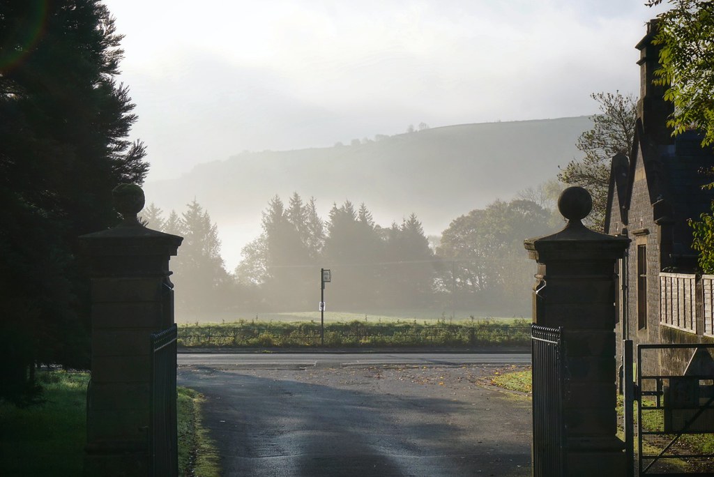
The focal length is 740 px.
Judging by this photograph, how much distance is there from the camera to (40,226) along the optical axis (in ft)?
43.0

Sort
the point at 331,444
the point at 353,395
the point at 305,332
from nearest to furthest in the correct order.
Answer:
the point at 331,444 → the point at 353,395 → the point at 305,332

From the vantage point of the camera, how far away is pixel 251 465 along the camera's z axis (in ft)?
35.7

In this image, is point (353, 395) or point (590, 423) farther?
point (353, 395)

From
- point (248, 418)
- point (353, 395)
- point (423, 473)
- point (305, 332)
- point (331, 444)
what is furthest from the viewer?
point (305, 332)

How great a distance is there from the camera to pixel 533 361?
870 cm

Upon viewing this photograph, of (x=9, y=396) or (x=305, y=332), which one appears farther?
(x=305, y=332)

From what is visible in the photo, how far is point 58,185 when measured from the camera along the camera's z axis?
14781mm

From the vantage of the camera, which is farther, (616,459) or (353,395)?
(353,395)

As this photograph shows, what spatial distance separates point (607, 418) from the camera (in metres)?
8.41

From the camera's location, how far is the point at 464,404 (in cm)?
1833

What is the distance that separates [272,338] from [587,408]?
29.3 meters

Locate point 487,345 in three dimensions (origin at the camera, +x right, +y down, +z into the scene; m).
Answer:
(6.43, 5.29, 36.81)

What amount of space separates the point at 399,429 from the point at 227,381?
10.0 m

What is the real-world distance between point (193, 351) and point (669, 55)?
1087 inches

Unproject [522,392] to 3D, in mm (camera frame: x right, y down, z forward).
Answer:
(4537, 4212, 20406)

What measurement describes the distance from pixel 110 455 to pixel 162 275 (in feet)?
6.68

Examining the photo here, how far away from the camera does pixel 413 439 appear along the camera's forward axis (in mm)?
13414

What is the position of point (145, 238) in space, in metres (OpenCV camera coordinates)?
(-2.30, 0.00, 8.09)

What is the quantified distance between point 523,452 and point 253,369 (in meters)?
16.5

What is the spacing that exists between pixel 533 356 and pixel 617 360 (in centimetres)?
1538

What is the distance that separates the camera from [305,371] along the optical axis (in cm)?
2650

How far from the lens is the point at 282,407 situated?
57.9 ft
